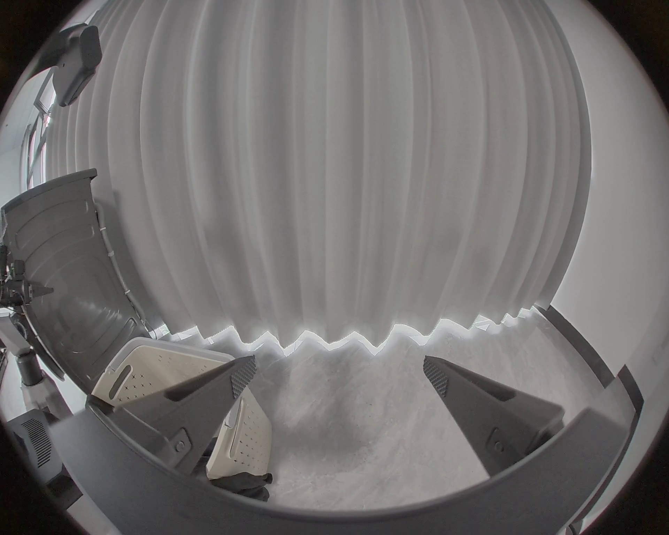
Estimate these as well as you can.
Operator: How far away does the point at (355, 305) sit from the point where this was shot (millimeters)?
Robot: about 681 mm
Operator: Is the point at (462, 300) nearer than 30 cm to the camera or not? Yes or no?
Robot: no
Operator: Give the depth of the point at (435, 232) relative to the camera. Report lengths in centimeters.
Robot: about 57.6 cm
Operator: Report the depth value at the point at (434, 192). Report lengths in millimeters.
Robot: about 511 mm
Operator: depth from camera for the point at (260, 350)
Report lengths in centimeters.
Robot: about 72.8 cm
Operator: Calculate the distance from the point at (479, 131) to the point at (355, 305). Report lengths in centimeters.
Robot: about 71.8 cm
